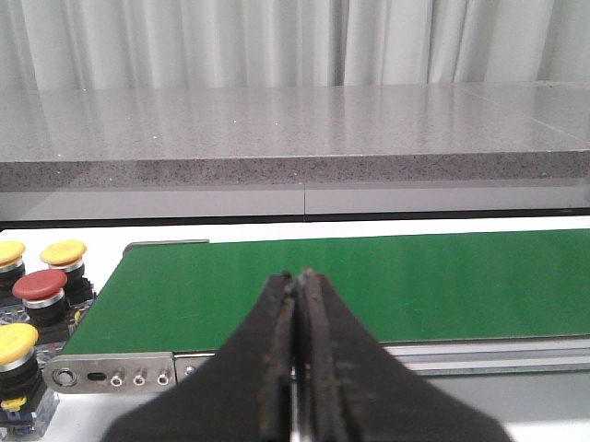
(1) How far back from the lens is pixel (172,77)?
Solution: 105.7 cm
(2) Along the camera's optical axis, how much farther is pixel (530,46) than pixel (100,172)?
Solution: 42.1 cm
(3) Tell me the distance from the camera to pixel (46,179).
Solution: 59.9 cm
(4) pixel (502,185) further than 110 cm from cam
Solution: nope
